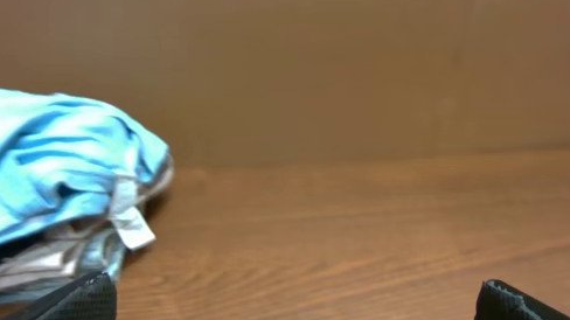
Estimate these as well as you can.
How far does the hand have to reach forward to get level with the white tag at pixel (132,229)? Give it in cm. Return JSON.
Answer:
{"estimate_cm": 29}
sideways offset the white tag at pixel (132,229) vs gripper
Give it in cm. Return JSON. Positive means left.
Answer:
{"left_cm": 19}
